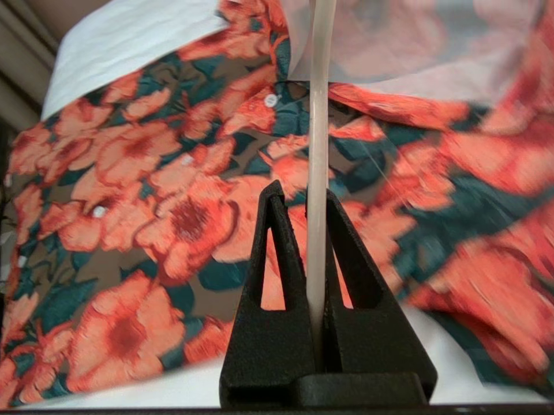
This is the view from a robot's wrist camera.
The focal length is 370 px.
> The shirt at pixel column 143, row 173: more than 200 millimetres from the lens or not?
Yes
> The point at column 130, row 261: more than 400 millimetres from the lens or not?
No
> The point at column 226, row 266: more than 600 millimetres from the lens or not?
No
> The point at column 508, row 244: more than 400 millimetres from the lens or not?
No
> The point at column 20, row 87: more than 2000 millimetres from the lens or not?
No
> The point at column 112, row 373: more than 100 millimetres from the lens or not?
Yes
